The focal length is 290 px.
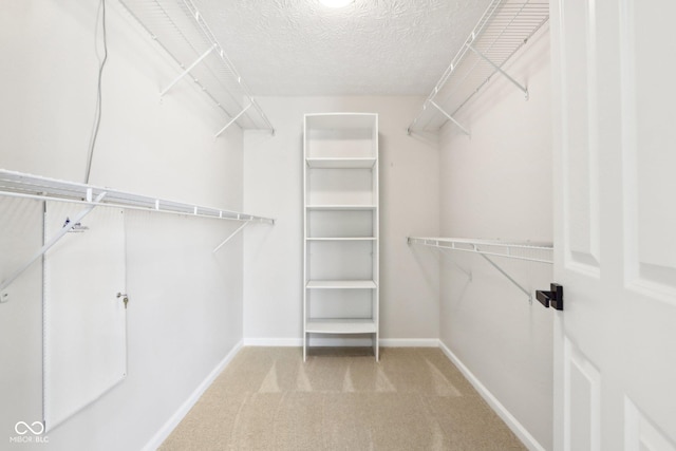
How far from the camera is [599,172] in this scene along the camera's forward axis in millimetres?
623

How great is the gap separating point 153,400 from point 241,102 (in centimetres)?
230

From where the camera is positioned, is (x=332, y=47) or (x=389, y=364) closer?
(x=332, y=47)

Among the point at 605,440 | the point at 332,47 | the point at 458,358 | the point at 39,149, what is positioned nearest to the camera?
the point at 605,440

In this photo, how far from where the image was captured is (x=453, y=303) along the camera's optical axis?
246cm

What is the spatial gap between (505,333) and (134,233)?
2003 mm

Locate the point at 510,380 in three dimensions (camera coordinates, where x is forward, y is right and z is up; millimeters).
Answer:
(1638, 968, -870)

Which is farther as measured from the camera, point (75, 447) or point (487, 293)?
point (487, 293)

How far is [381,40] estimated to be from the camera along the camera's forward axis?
1926 mm

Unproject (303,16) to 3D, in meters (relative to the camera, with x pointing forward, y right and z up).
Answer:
(1.71, -0.20, 1.22)

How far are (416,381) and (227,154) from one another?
91.0 inches

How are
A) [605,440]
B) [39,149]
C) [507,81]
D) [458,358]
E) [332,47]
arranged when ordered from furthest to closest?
[458,358]
[332,47]
[507,81]
[39,149]
[605,440]

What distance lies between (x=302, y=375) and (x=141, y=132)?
6.31 feet

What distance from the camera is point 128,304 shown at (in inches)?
50.1

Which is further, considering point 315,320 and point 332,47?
point 315,320

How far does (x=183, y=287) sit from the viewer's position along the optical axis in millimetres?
1724

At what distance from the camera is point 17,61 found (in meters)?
0.85

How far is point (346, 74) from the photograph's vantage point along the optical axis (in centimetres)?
237

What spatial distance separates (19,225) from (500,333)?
2.18 m

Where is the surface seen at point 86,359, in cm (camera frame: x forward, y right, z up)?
(105, -90, -48)

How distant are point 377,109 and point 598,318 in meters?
2.54

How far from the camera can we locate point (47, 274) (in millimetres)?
908

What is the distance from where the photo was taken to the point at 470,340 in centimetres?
215
